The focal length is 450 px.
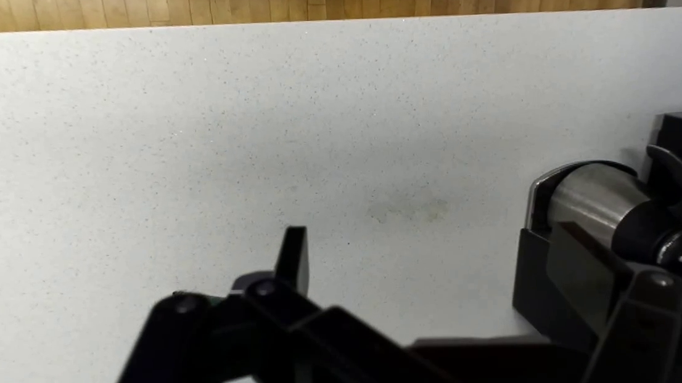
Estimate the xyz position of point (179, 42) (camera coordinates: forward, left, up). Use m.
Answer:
(0.568, 0.204, 0.188)

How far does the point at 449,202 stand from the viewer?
0.736 m

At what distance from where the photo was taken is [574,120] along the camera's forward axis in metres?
0.737

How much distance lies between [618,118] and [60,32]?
83.4cm

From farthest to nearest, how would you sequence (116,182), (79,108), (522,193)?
1. (522,193)
2. (116,182)
3. (79,108)

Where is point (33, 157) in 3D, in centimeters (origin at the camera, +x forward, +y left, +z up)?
(57.5, 39.0, 4.3)

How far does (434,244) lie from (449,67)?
289 mm

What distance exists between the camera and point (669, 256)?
0.598 m

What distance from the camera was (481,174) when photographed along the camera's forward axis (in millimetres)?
732

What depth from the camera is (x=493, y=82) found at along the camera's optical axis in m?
0.683

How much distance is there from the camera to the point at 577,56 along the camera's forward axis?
701 mm

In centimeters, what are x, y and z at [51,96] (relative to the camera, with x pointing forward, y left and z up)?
(55.6, 35.6, 11.7)

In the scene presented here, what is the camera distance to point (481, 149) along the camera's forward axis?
71.6 cm

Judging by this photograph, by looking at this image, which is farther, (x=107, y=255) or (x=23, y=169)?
(x=107, y=255)

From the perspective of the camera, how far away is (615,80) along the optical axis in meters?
0.730

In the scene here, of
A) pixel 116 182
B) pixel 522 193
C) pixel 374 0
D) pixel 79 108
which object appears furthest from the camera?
pixel 374 0

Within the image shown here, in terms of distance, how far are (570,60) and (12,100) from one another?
0.777 m

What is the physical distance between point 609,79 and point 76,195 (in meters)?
0.820

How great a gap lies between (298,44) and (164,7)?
2.955ft

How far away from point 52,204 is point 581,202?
0.773m

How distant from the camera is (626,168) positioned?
2.537ft

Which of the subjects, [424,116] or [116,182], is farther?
[424,116]

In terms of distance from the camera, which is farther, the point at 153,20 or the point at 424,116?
the point at 153,20
